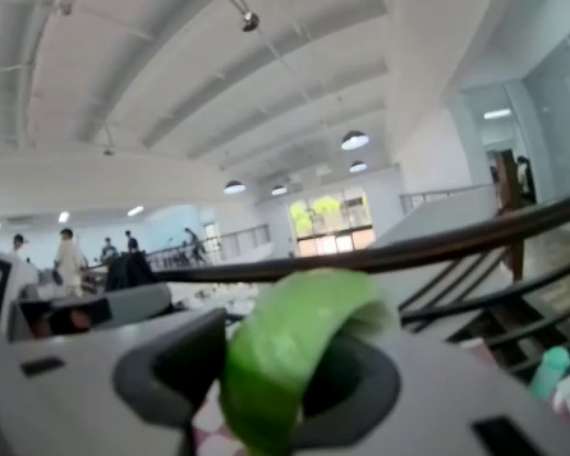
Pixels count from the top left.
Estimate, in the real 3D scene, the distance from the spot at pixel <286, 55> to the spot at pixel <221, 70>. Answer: 1.11 m
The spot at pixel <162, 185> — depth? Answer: 4.27 m
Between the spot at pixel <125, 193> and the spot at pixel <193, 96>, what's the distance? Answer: 2.70 m
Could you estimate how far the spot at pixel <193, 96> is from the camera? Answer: 2.92 m
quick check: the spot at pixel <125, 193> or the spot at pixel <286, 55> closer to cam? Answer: The spot at pixel <286, 55>
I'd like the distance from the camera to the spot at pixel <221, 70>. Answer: 2.53 m
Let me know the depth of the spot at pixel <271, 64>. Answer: 2.65 m
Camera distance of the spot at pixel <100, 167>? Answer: 2.97 m
